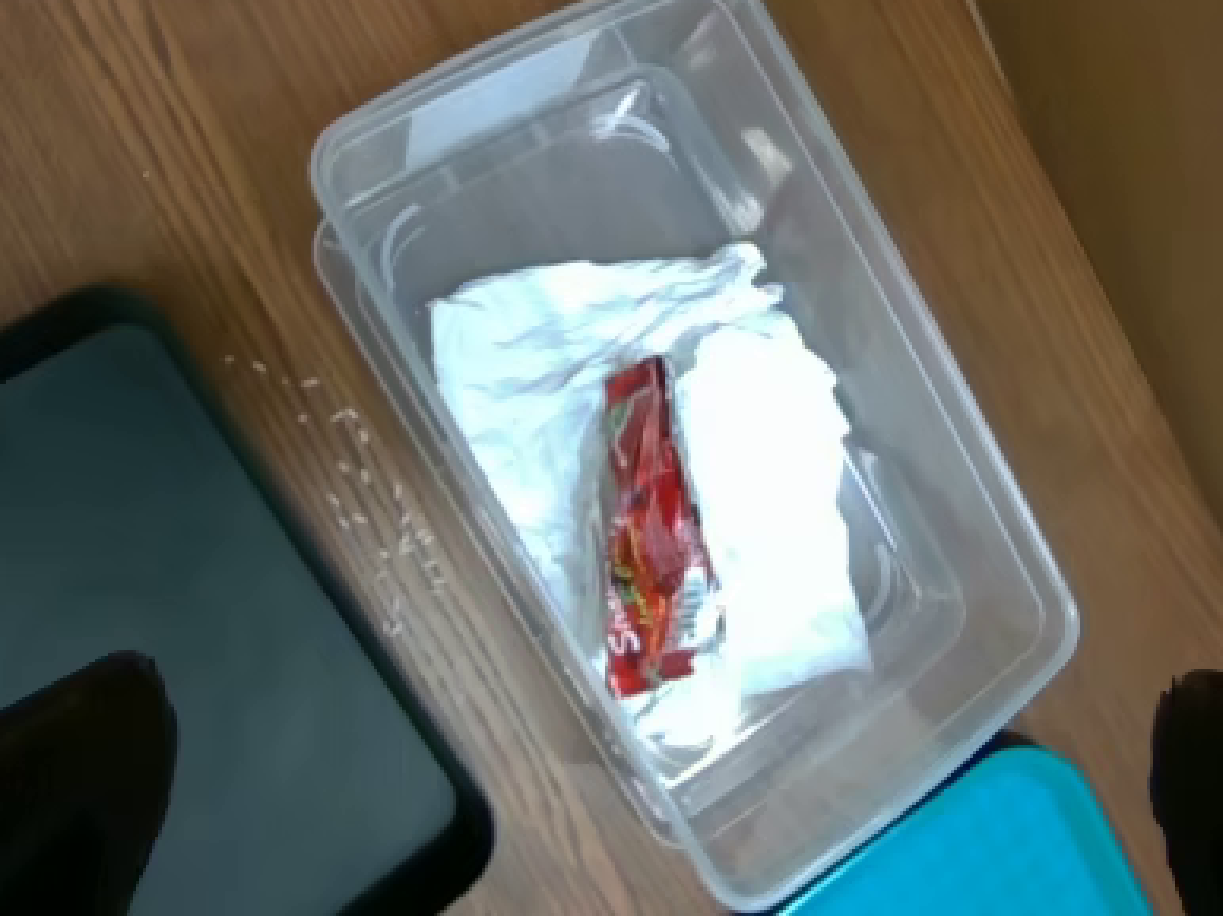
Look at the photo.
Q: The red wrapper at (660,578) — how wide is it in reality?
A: about 38 mm
